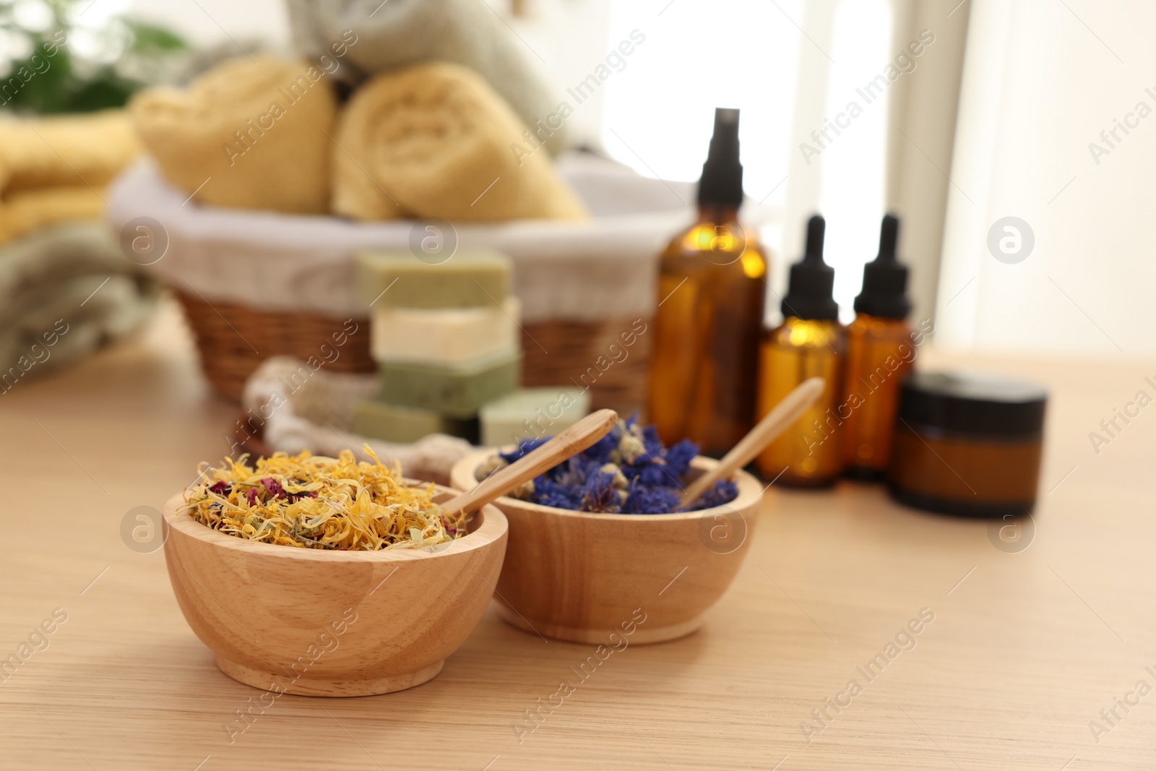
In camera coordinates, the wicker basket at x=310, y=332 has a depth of 83.6 cm.
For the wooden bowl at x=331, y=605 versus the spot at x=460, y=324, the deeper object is the spot at x=460, y=324.
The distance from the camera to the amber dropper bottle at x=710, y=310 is 78.8 cm.
